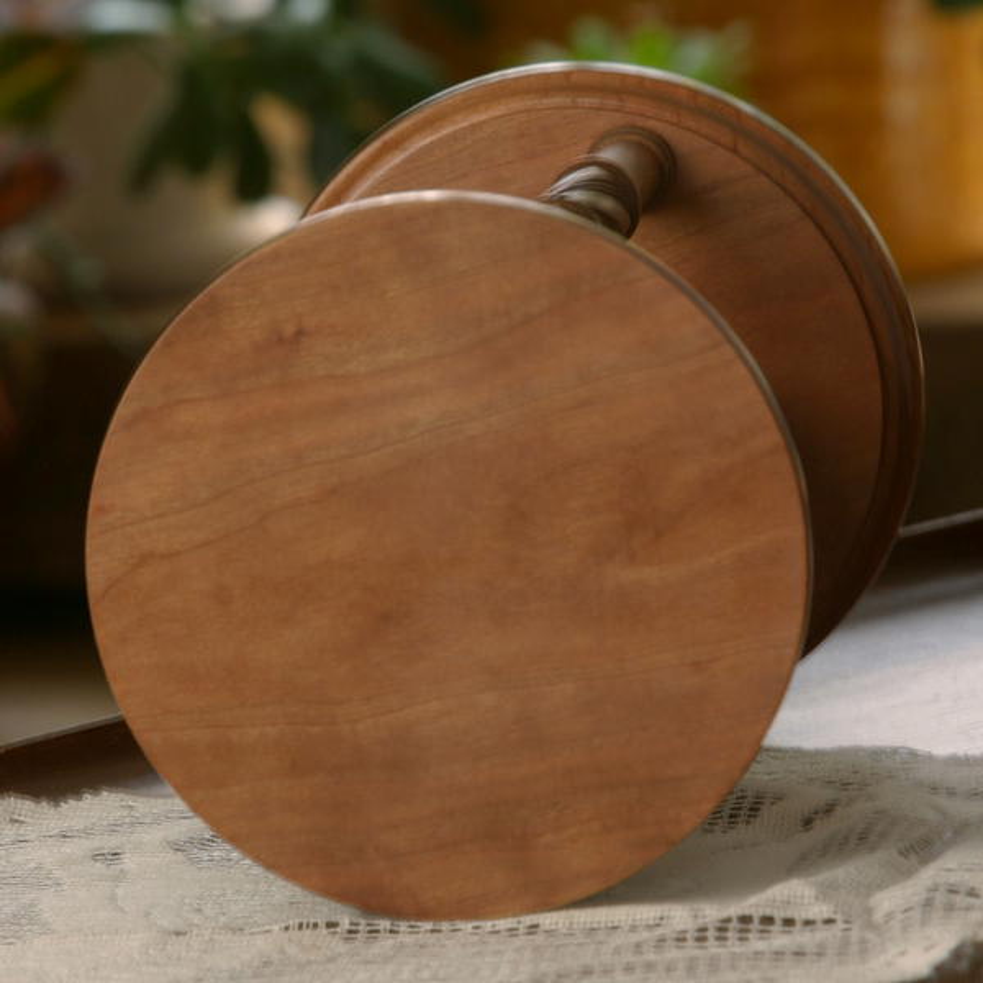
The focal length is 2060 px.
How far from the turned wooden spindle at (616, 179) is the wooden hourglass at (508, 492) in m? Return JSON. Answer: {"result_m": 0.066}
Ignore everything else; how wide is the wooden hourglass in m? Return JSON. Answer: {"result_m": 0.110}
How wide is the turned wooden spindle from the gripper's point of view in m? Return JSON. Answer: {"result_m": 0.016}
